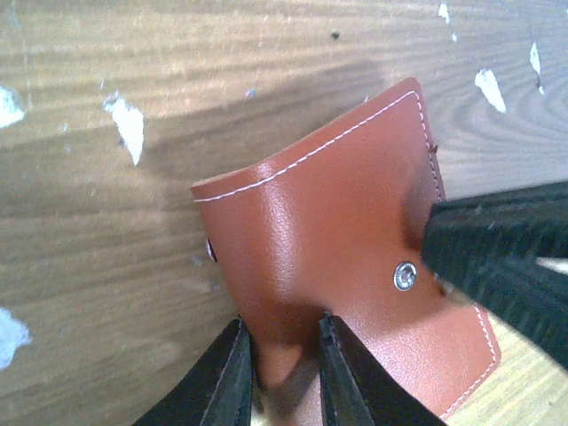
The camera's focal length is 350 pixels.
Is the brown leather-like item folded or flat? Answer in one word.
Folded
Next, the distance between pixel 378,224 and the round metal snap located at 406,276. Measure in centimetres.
Estimated: 2 centimetres.
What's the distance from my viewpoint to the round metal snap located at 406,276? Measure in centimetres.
10 centimetres.
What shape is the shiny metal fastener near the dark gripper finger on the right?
Round, like a small button
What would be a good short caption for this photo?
Dark gripper fingers reach around a stitched brown leather-like item on a worn wooden surface.
